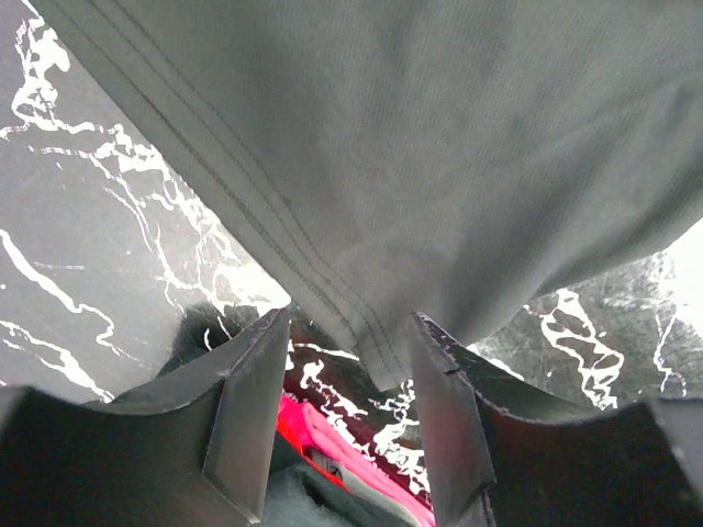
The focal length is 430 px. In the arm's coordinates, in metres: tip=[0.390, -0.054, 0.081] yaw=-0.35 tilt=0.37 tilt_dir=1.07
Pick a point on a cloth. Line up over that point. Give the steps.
Cloth: pixel (450, 159)
Where the gripper would land: (341, 239)
Gap right in the image ≈ 0.049 m
Gap up in the image ≈ 0.040 m
Image right, in the arm's axes = (cos(yaw), sin(yaw)) = (cos(-0.35), sin(-0.35)) = (0.939, -0.343)
Image up, in the arm's axes = (-sin(yaw), cos(yaw)) = (0.343, 0.939)
Move = gap right × image right + gap up × image up = 0.049 × (0.939, -0.343) + 0.040 × (0.343, 0.939) = (0.060, 0.021) m
Target = tip + move = (0.390, -0.054) + (0.060, 0.021) = (0.450, -0.033) m
Distance to move = √(0.060² + 0.021²) = 0.064 m
Already lined up (within 0.02 m)? 0.064 ≥ 0.02, so no
